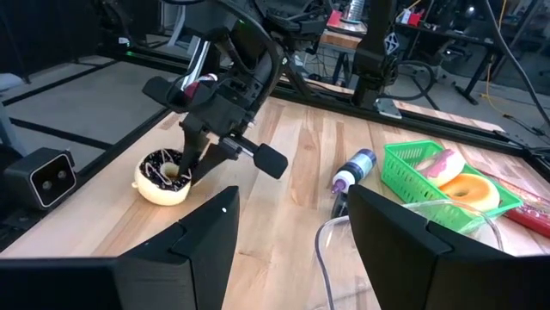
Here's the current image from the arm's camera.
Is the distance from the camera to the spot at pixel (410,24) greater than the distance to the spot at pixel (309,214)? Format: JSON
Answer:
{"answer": true}
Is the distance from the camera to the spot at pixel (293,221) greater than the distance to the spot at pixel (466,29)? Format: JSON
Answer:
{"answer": false}
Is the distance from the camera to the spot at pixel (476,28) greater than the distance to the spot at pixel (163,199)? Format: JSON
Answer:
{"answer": true}
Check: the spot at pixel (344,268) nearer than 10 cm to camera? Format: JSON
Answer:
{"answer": false}
